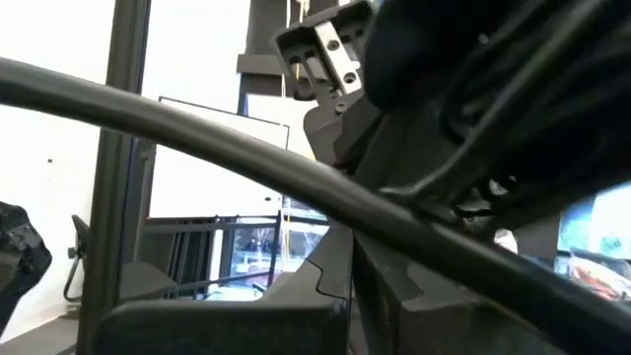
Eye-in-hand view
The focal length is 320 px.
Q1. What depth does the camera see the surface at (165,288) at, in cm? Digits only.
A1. 174.1

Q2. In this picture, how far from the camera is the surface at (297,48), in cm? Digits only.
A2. 15.1

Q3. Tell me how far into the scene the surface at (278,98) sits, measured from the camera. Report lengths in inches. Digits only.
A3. 127.5

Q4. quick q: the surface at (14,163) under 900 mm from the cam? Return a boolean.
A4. False

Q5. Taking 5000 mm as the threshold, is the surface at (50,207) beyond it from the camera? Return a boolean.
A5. False

